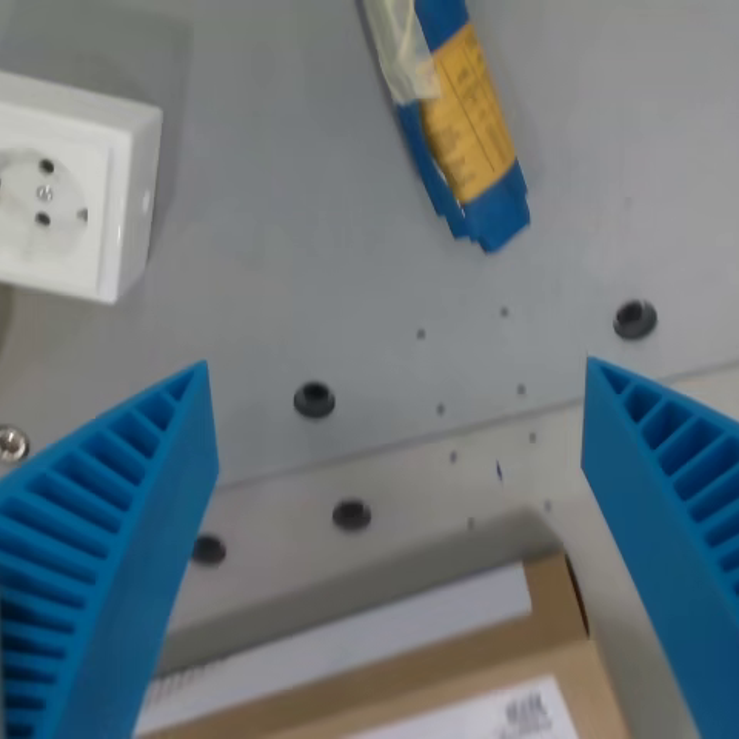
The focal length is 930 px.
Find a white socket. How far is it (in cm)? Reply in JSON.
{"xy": [50, 165], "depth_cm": 32.6}
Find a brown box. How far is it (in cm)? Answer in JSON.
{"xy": [533, 647], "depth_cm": 38.8}
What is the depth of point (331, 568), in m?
0.443
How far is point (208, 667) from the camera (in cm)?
45.6
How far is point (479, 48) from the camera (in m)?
0.336
